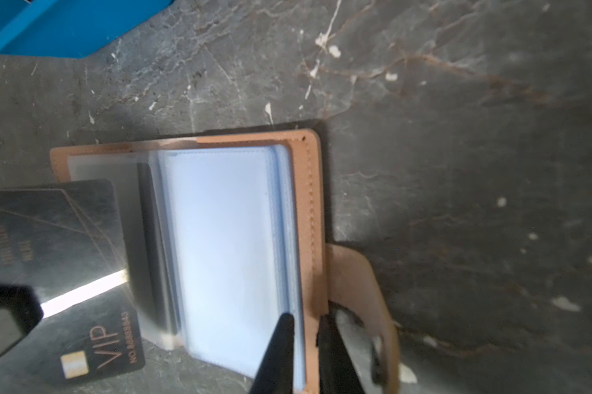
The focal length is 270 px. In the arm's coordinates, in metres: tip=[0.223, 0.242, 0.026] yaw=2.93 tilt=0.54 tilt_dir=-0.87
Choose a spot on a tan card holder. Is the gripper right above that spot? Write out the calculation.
Tan card holder: pixel (337, 277)
Spot straight below the gripper: (315, 310)
Offset right in the picture: about 0.007 m
Offset up in the picture: about 0.013 m
Picture right, in the arm's axes = (cos(yaw), sin(yaw)) = (cos(2.93), sin(2.93)) = (-0.978, 0.210)
Picture up, in the arm's axes = (-sin(yaw), cos(yaw)) = (-0.210, -0.978)
Move = offset right * picture right + offset up * picture up = 0.007 * (-0.978, 0.210) + 0.013 * (-0.210, -0.978) = (-0.010, -0.011) m
Goal = tip + move = (0.223, 0.242) + (-0.010, -0.011) = (0.213, 0.231) m
Length of the move = sqrt((-0.010)^2 + (-0.011)^2) = 0.015 m
Lined up (within 0.02 m)? 0.015 < 0.02, so yes
